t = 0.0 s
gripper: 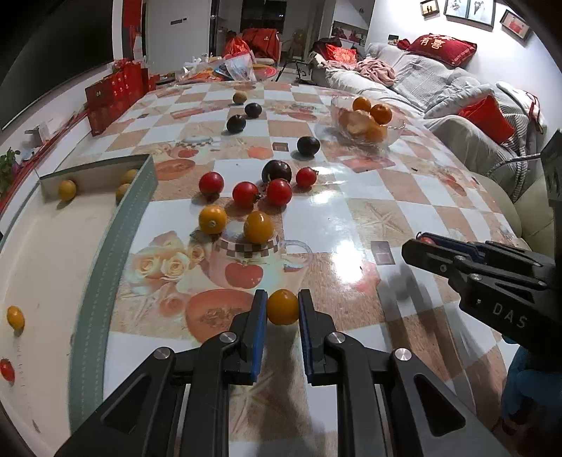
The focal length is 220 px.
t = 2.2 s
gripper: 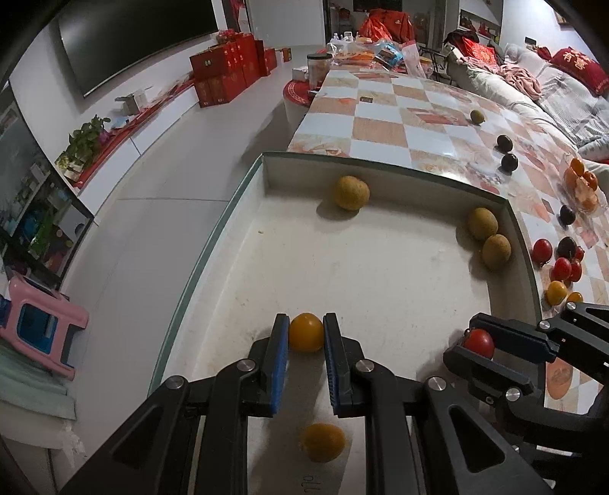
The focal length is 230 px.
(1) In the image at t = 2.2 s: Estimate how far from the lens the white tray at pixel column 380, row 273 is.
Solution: Approx. 14.4 cm.
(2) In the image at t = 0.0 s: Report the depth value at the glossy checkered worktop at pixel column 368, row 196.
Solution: Approx. 21.1 cm.
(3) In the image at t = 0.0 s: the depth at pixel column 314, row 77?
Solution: Approx. 211.2 cm.
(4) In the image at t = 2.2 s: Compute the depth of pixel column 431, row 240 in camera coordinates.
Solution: Approx. 15.4 cm.
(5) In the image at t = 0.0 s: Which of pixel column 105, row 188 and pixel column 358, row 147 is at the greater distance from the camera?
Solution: Pixel column 358, row 147.
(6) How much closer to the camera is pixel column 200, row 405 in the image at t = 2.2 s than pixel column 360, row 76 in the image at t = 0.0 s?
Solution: 129.5 cm.
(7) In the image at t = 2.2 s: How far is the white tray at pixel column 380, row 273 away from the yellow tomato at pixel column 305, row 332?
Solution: Approx. 6.4 cm.
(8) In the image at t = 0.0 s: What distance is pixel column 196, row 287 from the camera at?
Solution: Approx. 13.4 cm.
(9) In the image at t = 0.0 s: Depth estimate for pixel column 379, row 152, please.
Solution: Approx. 28.4 cm.
